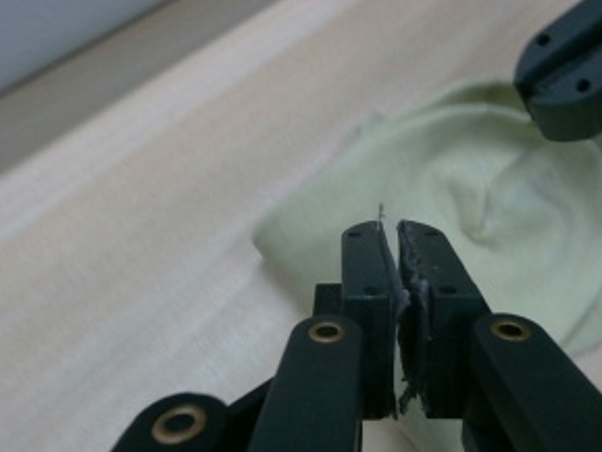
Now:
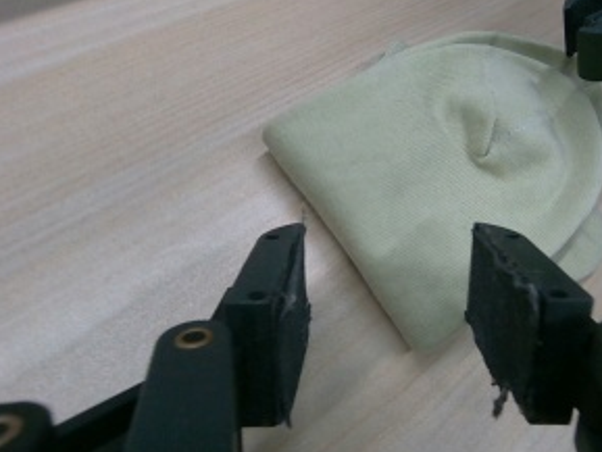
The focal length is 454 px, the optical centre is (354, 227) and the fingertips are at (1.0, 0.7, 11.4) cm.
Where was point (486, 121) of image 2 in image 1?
[476, 194]
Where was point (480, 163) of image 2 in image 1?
[476, 239]
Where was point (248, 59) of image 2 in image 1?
[230, 160]
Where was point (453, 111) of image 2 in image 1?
[440, 188]
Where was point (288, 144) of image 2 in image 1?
[278, 251]
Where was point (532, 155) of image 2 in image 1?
[529, 224]
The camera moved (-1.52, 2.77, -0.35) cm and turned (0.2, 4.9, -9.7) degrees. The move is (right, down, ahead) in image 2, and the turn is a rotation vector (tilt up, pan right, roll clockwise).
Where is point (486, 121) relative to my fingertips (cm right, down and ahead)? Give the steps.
Match in image 1: (476, 194)
Lens distortion: small
With the camera's turn undone = (476, 194) rotated by (-0.2, -4.9, 9.7) degrees = (439, 214)
Disparity in y = 214 − 121 = 93 px
Pixels from centre = 214 − 227 = -13 px
Depth = (focal length × move down − pixels from centre × move ahead) / disparity = (454 × 2.77 − (-13) × (-0.35)) / 93 = (1257.58 − 4.55) / 93 = 1253.03 / 93 = 13.5 cm
Right of the camera = (x − centre x) × depth / focal length = (486 − 354) × 13.5 / 454 = 3.9 cm
Down from the camera = (y − centre y) × depth / focal length = (121 − 227) × 13.5 / 454 = -3.2 cm
From the fingertips = (right, down, depth) − fingertips = (3.9, -3.2, 13.5) − (1.0, 0.7, 11.4) = (2.9, -3.9, 2.1) cm
If I closed now, would that point be between the fingertips? no
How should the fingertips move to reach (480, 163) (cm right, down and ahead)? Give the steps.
Match in image 1: (476, 239)
Lens distortion: small
With the camera's turn undone = (476, 239) rotated by (-0.2, -4.9, 9.7) degrees = (432, 257)
Disparity in y = 257 − 163 = 94 px
Pixels from centre = 257 − 227 = 30 px
Depth = (focal length × move down − pixels from centre × move ahead) / disparity = (454 × 2.77 − 30 × (-0.35)) / 94 = (1257.58 − (-10.5)) / 94 = 1268.08 / 94 = 13.5 cm
Right of the camera = (x − centre x) × depth / focal length = (480 − 354) × 13.5 / 454 = 3.7 cm
Down from the camera = (y − centre y) × depth / focal length = (163 − 227) × 13.5 / 454 = -1.9 cm
From the fingertips = (right, down, depth) − fingertips = (3.7, -1.9, 13.5) − (1.0, 0.7, 11.4) = (2.7, -2.6, 2.1) cm
If I closed now, would that point be between the fingertips? no
